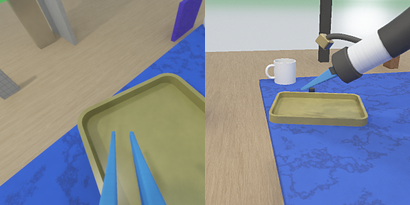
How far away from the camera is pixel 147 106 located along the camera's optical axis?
0.714 feet

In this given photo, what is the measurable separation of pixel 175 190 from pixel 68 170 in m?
0.141

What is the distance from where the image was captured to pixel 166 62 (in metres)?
0.272

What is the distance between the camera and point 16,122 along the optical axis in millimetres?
1098

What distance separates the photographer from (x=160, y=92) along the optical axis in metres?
0.228

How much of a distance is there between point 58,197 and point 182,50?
1.174 feet

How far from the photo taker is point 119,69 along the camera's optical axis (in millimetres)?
1209

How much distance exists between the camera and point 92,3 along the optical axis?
2273mm

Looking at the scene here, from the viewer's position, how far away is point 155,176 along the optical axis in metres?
0.160

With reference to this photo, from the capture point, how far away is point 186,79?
0.778ft

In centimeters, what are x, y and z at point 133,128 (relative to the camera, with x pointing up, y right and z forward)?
(-4.1, 4.8, 20.2)

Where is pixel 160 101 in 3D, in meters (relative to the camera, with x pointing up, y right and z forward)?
(0.001, 0.101, 0.218)

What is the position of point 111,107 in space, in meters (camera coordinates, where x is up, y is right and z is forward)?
(-0.010, 0.017, 0.232)

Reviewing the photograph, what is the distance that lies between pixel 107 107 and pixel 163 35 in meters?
1.522

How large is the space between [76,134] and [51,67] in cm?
136.4

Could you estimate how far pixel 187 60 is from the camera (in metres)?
0.263

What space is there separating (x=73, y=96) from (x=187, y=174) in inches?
41.21
